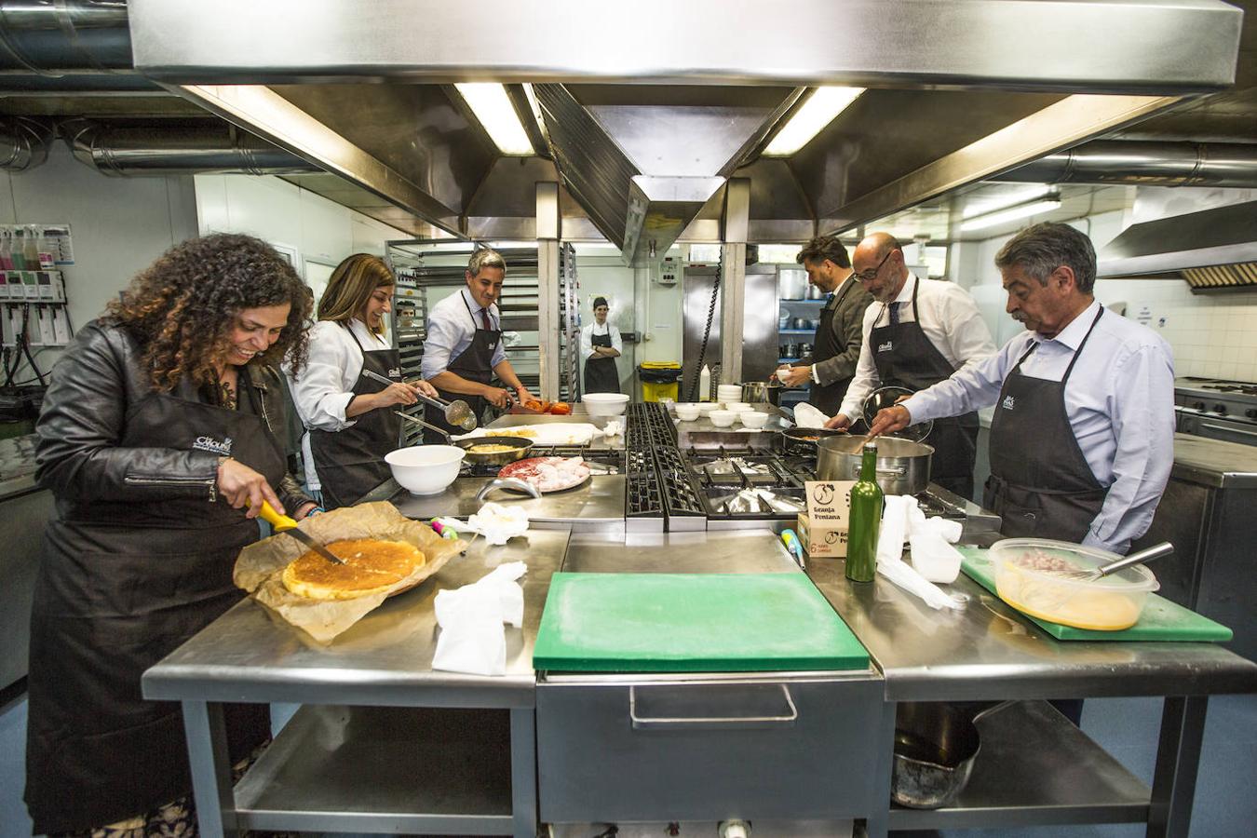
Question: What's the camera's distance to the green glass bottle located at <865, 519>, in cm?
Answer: 134.7

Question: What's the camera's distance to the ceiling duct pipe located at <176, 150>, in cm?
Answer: 319.7

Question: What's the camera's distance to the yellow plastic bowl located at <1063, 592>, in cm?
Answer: 116.6

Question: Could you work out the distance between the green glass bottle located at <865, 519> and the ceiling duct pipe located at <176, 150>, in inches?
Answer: 133.5

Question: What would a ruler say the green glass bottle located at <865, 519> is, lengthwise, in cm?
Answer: 26.5

